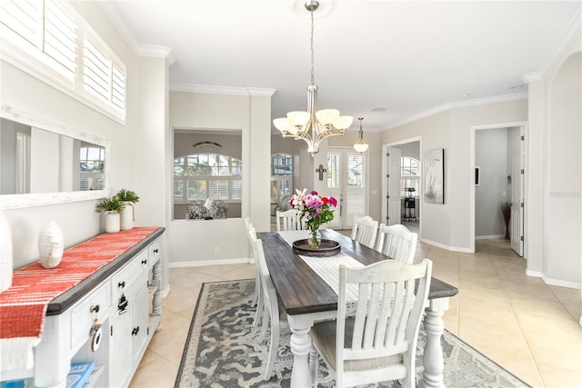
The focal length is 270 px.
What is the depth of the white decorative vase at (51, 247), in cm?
127.9
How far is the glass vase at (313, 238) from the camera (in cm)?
234.0
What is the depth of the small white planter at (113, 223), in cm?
219.1
